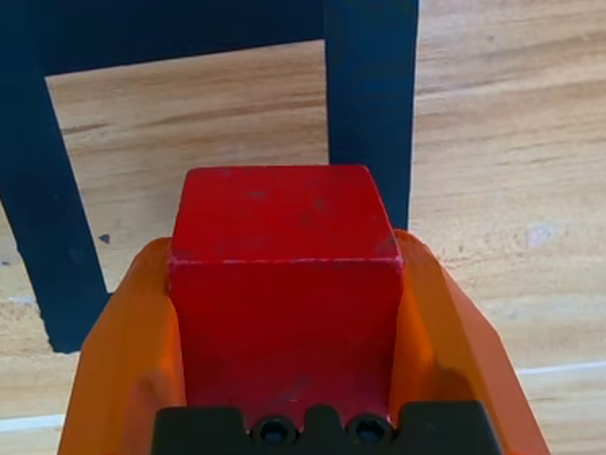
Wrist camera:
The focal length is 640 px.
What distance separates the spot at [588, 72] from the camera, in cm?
Around 15 centimeters.
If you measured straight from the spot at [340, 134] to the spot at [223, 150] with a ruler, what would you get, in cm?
Around 3 centimeters.
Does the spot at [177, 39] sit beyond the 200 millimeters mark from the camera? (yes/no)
No.
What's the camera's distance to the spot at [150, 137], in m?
Around 0.15 meters.
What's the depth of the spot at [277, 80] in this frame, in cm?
Around 14 centimeters.
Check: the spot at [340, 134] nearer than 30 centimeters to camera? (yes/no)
Yes.
